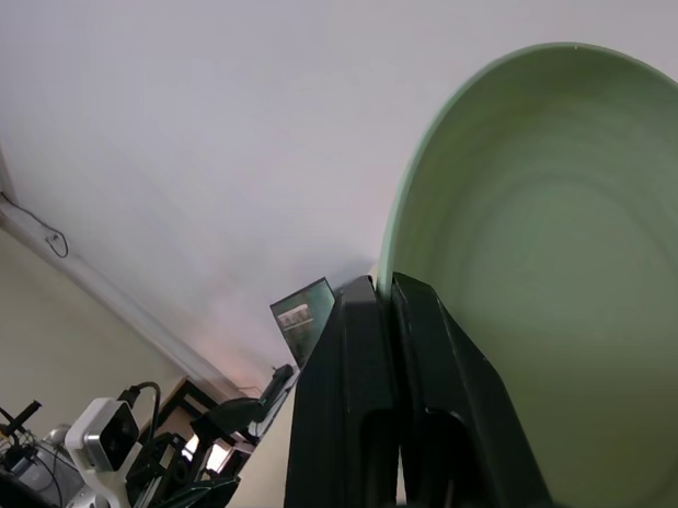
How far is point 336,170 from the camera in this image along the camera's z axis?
2.660 ft

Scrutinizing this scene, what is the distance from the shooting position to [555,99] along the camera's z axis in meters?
0.14

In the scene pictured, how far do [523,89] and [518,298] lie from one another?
0.205ft

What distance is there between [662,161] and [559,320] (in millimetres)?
74

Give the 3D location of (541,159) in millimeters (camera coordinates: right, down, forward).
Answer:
(67, -31, 142)

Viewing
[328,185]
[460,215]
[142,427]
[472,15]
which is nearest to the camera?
[460,215]

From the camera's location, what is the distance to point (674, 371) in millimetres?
144

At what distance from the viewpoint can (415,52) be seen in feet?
1.94

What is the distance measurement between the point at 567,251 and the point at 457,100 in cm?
7.0

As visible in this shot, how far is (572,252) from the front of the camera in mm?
144

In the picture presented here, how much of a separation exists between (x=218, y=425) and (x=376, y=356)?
0.34m

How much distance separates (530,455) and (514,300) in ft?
0.26

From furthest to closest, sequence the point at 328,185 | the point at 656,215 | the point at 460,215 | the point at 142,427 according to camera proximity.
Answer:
the point at 328,185, the point at 142,427, the point at 656,215, the point at 460,215

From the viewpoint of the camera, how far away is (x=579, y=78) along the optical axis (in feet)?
0.44

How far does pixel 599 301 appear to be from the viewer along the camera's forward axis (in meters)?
0.14

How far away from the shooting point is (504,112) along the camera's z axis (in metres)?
0.13

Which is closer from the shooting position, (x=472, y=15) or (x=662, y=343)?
(x=662, y=343)

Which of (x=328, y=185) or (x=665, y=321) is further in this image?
(x=328, y=185)

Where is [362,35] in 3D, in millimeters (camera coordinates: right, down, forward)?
(33, -313, 615)

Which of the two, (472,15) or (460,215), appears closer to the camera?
(460,215)

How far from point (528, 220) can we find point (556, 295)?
1.00 inches

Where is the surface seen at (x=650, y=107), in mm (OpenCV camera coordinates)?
(107, -50, 148)

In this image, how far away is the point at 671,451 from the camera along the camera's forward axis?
134 mm
